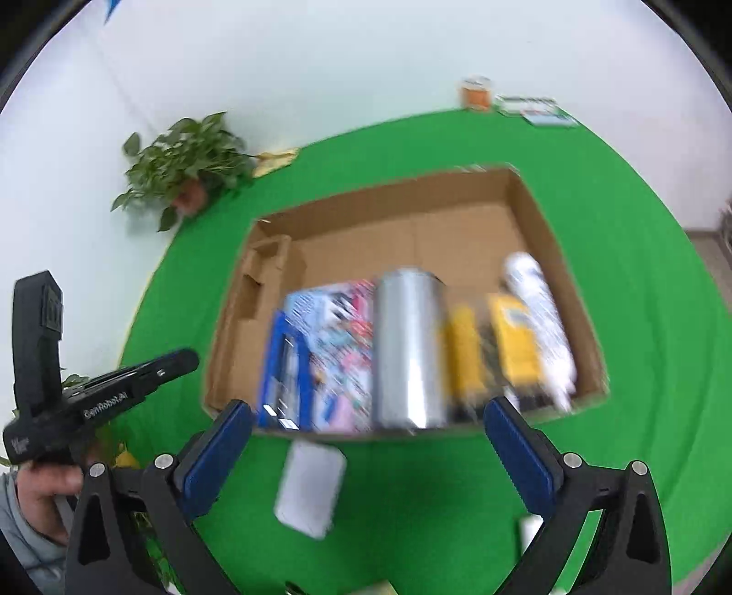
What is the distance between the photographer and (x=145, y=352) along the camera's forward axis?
20.55 inches

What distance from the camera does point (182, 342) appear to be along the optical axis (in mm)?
489

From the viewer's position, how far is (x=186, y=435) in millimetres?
369
